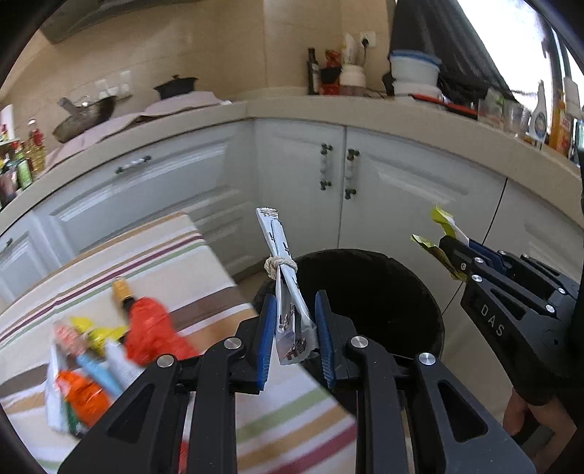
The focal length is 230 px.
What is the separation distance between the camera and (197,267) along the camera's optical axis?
10.15 inches

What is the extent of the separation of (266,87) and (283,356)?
89.6cm

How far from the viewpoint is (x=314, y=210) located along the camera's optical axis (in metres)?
0.638

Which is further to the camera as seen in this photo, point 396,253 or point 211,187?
point 211,187

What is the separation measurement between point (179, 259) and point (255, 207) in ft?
2.068

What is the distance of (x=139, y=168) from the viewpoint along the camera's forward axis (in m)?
0.518

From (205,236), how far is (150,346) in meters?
0.709

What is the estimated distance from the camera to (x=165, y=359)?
6.3 cm

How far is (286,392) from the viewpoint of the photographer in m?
0.141

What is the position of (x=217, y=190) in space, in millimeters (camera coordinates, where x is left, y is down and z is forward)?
(275, -190, 738)

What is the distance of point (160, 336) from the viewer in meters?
0.135

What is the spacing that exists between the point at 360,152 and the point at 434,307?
0.337m

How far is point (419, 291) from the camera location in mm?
312

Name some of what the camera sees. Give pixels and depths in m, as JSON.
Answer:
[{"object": "striped cloth", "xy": [175, 262], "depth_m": 0.265}, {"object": "long silver packet", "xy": [283, 277], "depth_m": 0.128}, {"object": "black bin", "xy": [412, 292], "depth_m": 0.324}]

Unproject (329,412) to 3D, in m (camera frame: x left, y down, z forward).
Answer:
(-0.025, 0.121, 0.127)

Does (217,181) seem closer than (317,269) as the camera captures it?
No

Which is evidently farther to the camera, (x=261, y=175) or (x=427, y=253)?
(x=261, y=175)

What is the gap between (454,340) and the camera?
0.401m
